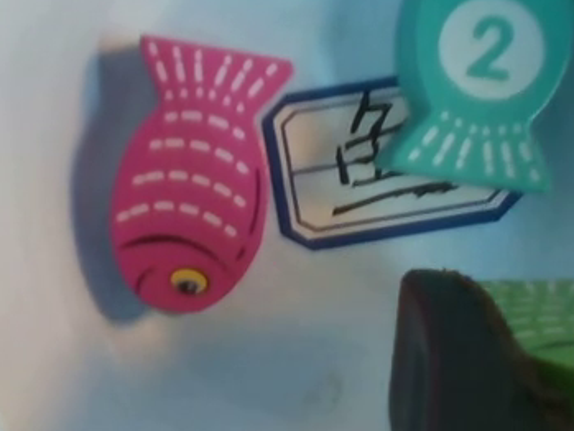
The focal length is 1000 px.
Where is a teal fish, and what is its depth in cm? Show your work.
Pixel: (484, 43)
Edge pixels: (399, 37), (568, 62)
Apparent span = sqrt((568 - 399)**2 + (62 - 37)**2) = 171 px
Physical span ~ 2.4 cm
Distance = focal length * physical span / apparent span = 1000 * 2.4 / 171 = 14.0 cm
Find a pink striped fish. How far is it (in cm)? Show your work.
Pixel: (191, 188)
Edge pixels: (170, 311), (218, 47)
Apparent span = sqrt((218 - 170)**2 + (311 - 47)**2) = 268 px
Physical span ~ 3.8 cm
Distance = focal length * physical span / apparent span = 1000 * 3.8 / 268 = 14.2 cm
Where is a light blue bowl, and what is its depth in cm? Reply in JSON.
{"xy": [236, 413], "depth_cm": 15.0}
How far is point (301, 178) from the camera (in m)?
0.155
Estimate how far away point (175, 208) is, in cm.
14.2
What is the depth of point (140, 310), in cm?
15.1
